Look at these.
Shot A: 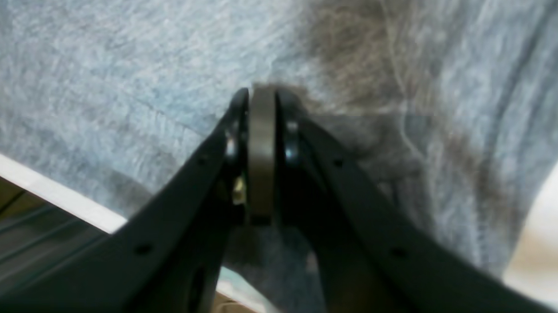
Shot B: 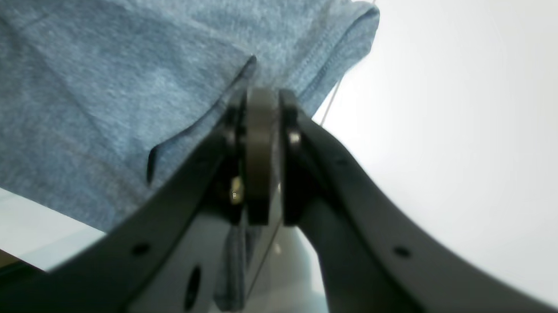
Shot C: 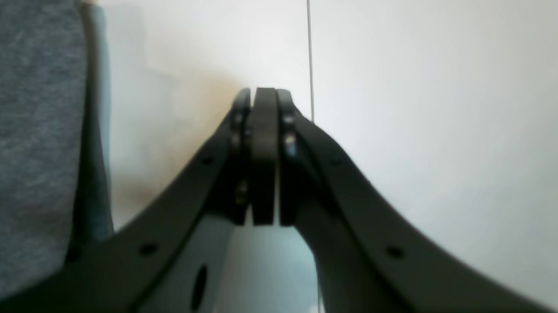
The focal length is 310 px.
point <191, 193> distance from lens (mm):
71
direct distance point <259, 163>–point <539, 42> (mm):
201
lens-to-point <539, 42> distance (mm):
186
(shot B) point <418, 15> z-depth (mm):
204
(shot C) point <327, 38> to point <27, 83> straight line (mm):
165
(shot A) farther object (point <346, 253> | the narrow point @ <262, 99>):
narrow point @ <262, 99>
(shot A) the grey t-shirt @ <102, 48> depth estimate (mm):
113
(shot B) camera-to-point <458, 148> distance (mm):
203
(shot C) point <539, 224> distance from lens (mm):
199
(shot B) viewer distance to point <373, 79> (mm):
205
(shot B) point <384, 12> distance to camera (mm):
205
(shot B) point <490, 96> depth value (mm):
202
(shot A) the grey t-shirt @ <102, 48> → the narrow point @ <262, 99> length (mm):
68
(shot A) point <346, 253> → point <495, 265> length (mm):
59
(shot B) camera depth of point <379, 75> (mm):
205
